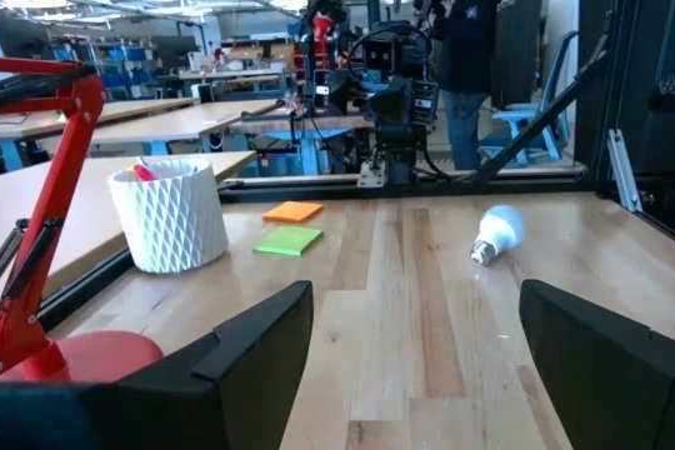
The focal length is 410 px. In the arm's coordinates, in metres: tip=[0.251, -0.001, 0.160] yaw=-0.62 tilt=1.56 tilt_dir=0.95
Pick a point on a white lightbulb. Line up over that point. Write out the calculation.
White lightbulb: at (500, 236)
Spot straight below the gripper: below the picture
Error right in the picture: about 0.120 m
Error up in the picture: about 0.360 m
Picture right, in the arm's axes = (cos(yaw), sin(yaw)) = (cos(-0.62), sin(-0.62)) = (0.814, -0.581)
Picture up, in the arm's axes = (-sin(yaw), cos(yaw)) = (0.581, 0.814)
Move = error right * picture right + error up * picture up = 0.120 * (0.814, -0.581) + 0.360 * (0.581, 0.814) = (0.307, 0.223) m
Target = tip + move = (0.251, -0.001) + (0.307, 0.223) = (0.558, 0.222) m
Distance to move = sqrt(0.307^2 + 0.223^2) = 0.379 m
Lined up before the move (within 0.02 m)? 0.379 >= 0.02, so no
